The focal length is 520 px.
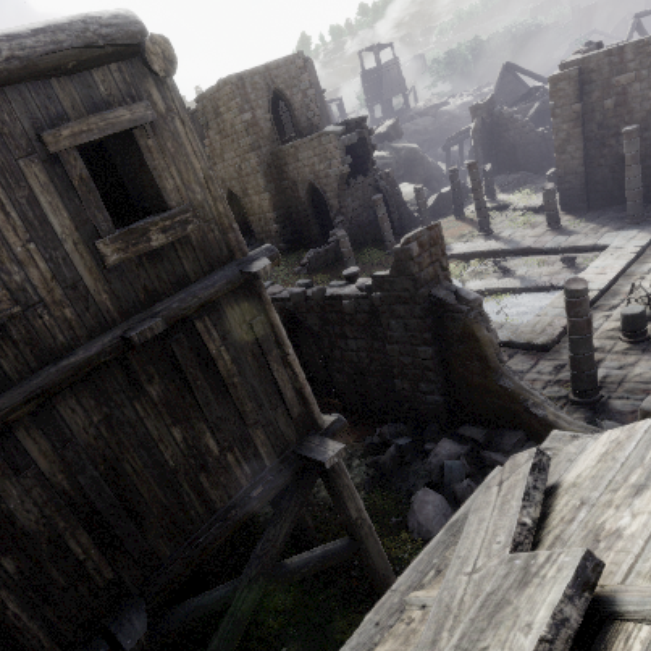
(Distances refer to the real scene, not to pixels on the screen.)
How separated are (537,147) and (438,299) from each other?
104 ft

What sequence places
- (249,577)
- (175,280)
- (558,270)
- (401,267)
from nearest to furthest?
(175,280) → (249,577) → (401,267) → (558,270)

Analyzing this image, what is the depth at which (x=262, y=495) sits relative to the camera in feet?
22.8

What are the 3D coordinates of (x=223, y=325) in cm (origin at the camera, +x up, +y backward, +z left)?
(-2, -658, 133)

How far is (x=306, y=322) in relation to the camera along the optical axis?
16.1m

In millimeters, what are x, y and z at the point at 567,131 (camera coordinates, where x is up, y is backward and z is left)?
(9050, -28318, -11340)

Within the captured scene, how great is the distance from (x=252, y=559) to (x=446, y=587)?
16.0 feet

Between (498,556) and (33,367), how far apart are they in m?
4.52

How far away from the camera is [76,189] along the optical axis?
526cm

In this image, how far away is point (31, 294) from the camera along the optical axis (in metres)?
4.94

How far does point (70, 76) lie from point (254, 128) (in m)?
28.9

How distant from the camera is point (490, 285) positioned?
2480 cm

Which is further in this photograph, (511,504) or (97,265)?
(97,265)

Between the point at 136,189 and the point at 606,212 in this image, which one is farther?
the point at 606,212

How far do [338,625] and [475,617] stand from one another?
8.21 meters

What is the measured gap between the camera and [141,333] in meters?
5.41

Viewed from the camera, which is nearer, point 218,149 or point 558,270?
point 558,270

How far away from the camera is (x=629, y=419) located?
13571 millimetres

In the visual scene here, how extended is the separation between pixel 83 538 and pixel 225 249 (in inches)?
152

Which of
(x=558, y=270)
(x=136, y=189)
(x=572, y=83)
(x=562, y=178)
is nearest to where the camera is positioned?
(x=136, y=189)

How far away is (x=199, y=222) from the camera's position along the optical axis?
246 inches

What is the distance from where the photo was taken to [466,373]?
12896 millimetres

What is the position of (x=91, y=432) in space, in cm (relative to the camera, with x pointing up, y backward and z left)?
(-117, -528, 258)
